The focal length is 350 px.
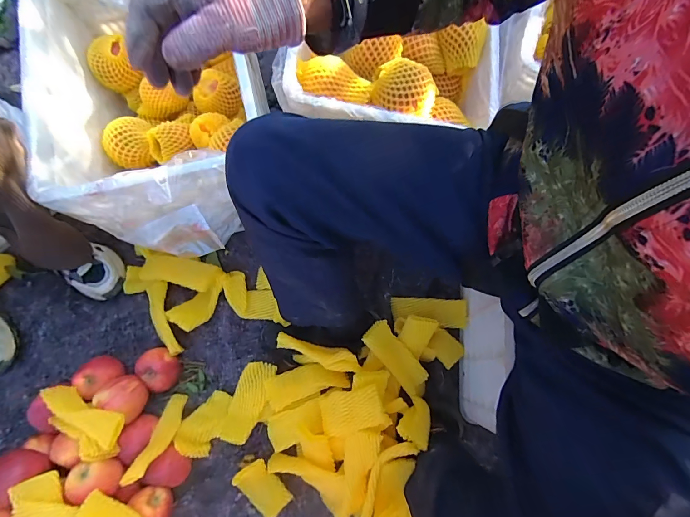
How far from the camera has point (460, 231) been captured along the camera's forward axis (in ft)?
1.32

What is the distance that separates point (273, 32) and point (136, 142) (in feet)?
1.93

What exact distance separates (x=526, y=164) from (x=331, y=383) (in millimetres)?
566

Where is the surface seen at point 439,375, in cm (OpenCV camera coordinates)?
(20.9, 25.9, 77.7)

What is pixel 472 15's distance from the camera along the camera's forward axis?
361mm

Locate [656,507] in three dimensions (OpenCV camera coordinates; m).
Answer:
(0.274, 0.219, 0.309)

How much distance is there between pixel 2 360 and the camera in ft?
2.37

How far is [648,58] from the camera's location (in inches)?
6.04

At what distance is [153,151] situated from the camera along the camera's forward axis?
728 mm

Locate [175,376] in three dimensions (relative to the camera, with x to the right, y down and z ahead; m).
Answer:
(-0.349, 0.244, 0.725)

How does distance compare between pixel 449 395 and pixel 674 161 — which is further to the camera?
pixel 449 395

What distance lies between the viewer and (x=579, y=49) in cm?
19.0

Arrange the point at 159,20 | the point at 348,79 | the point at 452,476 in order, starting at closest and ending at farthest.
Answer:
the point at 159,20 → the point at 452,476 → the point at 348,79

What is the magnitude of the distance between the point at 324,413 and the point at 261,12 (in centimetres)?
60.2

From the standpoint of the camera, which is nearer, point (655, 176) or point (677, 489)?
point (655, 176)

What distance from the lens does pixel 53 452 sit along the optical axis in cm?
63.4

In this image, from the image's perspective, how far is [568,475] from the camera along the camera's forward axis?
1.120 ft

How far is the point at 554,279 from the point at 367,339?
432mm

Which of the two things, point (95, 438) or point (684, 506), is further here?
point (95, 438)

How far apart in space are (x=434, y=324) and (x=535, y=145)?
49.5cm

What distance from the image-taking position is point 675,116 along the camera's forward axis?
15.3 cm

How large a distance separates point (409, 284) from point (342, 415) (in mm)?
344

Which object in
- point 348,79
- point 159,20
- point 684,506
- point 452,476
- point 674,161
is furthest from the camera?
point 348,79
